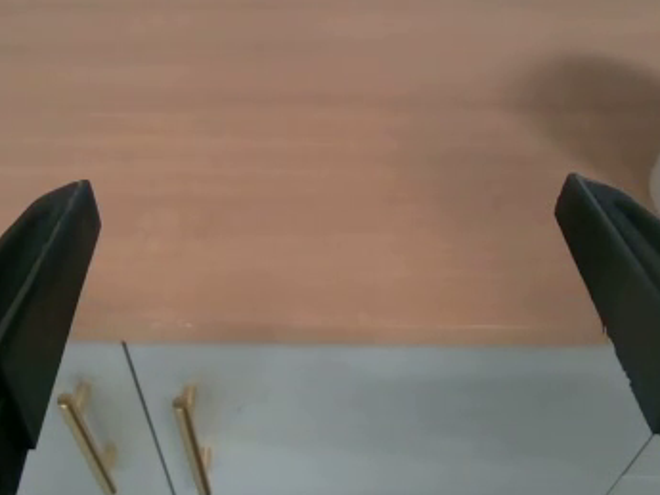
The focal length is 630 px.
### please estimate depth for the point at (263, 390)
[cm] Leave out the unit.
43.2

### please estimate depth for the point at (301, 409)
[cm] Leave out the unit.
45.5

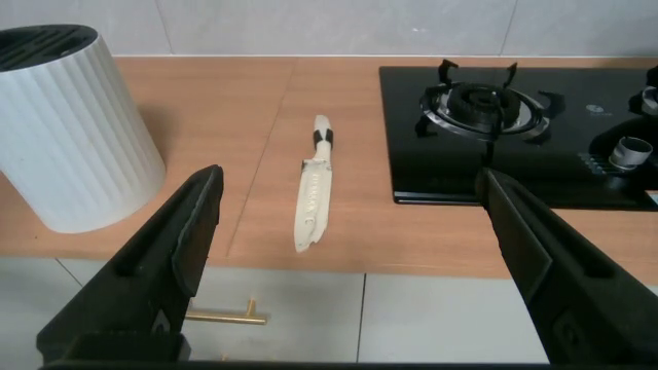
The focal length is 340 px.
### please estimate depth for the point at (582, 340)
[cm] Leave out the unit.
7.3

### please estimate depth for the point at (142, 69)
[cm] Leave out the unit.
71.4

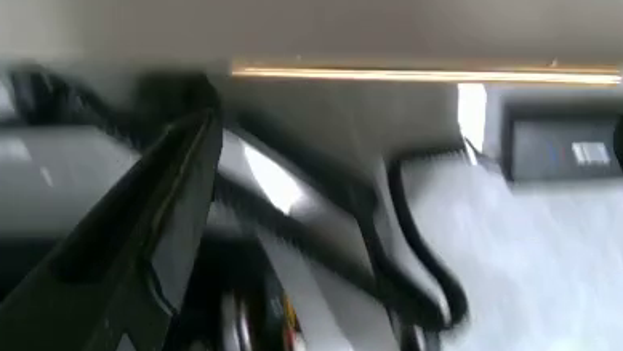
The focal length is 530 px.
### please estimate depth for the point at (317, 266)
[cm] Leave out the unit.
47.1

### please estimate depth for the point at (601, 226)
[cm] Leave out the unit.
66.5

